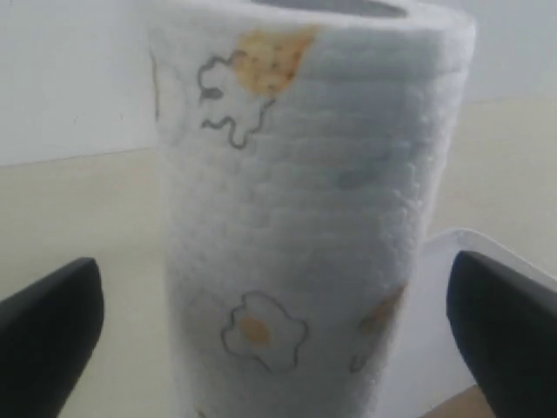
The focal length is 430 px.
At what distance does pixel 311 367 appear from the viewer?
0.363 feet

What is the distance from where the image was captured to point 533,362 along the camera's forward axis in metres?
0.088

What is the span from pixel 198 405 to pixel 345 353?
0.051 metres

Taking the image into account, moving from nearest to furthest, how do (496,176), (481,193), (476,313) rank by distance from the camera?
1. (476,313)
2. (481,193)
3. (496,176)

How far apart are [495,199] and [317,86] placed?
50.9 centimetres

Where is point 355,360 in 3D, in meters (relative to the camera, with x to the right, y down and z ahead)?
(0.021, 0.046, 0.115)

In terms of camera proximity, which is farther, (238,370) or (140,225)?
(140,225)

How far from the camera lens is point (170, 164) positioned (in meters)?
0.105

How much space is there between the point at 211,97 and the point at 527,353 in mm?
84

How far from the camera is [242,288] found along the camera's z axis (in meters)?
0.103

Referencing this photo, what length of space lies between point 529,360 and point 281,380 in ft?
0.189

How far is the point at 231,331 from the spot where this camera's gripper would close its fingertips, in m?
0.017

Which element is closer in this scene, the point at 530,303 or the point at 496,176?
the point at 530,303

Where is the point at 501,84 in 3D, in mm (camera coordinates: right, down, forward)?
(437, -205, 840)

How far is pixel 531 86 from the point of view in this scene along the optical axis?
0.891m

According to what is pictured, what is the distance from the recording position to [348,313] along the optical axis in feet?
0.348

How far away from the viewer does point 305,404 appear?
0.381 feet

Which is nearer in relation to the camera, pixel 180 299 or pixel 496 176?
pixel 180 299

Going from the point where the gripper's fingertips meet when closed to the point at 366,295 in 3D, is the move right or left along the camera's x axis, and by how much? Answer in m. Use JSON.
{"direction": "right", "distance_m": 0.021}

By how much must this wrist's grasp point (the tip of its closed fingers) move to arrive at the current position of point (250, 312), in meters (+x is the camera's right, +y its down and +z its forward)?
(-0.008, -0.002, -0.015)

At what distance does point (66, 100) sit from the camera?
49.4 centimetres

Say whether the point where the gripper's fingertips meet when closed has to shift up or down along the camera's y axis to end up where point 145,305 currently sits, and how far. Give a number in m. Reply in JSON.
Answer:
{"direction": "down", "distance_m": 0.059}

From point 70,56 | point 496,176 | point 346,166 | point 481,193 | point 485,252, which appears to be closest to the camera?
point 346,166

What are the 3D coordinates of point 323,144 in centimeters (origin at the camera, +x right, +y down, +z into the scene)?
(0.9, -0.9, 8.4)

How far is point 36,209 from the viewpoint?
439mm
